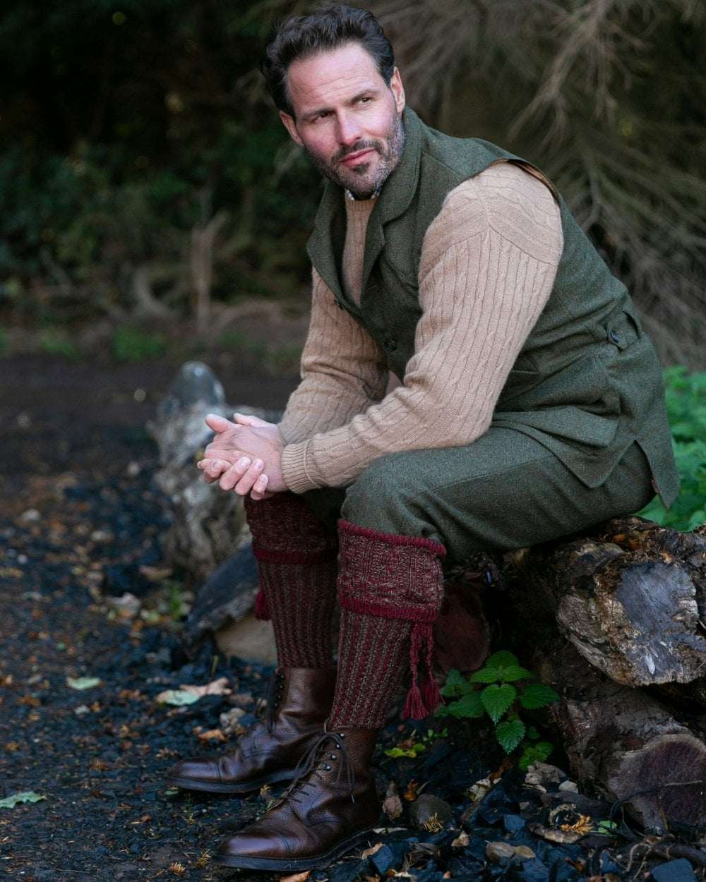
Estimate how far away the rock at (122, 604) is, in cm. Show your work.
Opposite edges: (108, 601), (140, 601)
True span ≈ 12.9 cm
Span in the image = 140 − 108 = 32 px
Focal length ≈ 1060 px
Distance = focal length × true span / span in the image = 1060 × 12.9 / 32 = 427.3 cm
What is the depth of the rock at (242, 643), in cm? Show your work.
Opposite edges: (215, 639), (274, 639)
True span ≈ 20.1 cm
Span in the image = 274 − 215 = 59 px
Distance = focal length × true span / span in the image = 1060 × 20.1 / 59 = 361.1 cm
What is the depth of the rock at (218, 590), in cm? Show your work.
Opposite edges: (182, 637), (257, 569)
True span ≈ 34.7 cm
Span in the image = √((257 − 182)² + (637 − 569)²) = 101 px
Distance = focal length × true span / span in the image = 1060 × 34.7 / 101 = 364.2 cm
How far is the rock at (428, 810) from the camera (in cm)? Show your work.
Opposite edges: (409, 812), (452, 813)
True span ≈ 9.9 cm
Span in the image = √((452 − 409)² + (813 − 812)²) = 43 px
Distance = focal length × true span / span in the image = 1060 × 9.9 / 43 = 244.0 cm
